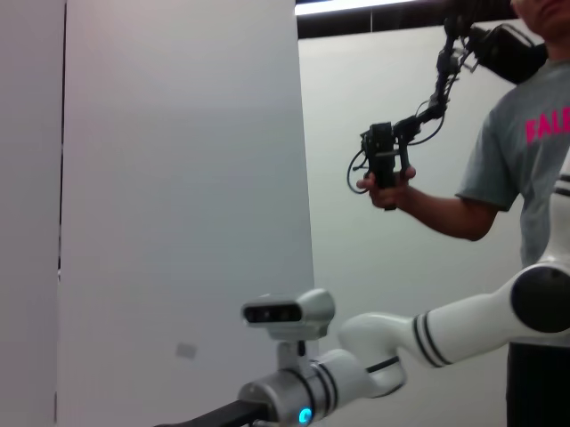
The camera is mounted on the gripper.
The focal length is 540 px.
Operator: Give me the depth of the person at (525, 159).
(a) 72 cm (b) 116 cm
Robot: (b) 116 cm
Operator: How far does the camera sit from the surface at (525, 155)?
(a) 77 cm (b) 116 cm
Robot: (b) 116 cm
Operator: Which is closer to the camera if you compare the surface at (83, 360) and the surface at (325, 46)?
(a) the surface at (325, 46) (b) the surface at (83, 360)
Robot: (b) the surface at (83, 360)
Operator: Find the distance between the surface at (458, 140) and the camera.
(a) 272 cm (b) 128 cm
Robot: (a) 272 cm
Operator: I'd like the distance from the camera to the surface at (154, 216).
(a) 93 cm (b) 43 cm
Robot: (a) 93 cm
Operator: What's the 3D distance the surface at (465, 37) to the person at (525, 159)?
(a) 42 cm (b) 89 cm (c) 190 cm (d) 20 cm
Robot: (a) 42 cm
Operator: How far into the scene is the surface at (38, 371), counting from the camera?
(a) 31 cm (b) 82 cm (c) 51 cm
Robot: (b) 82 cm
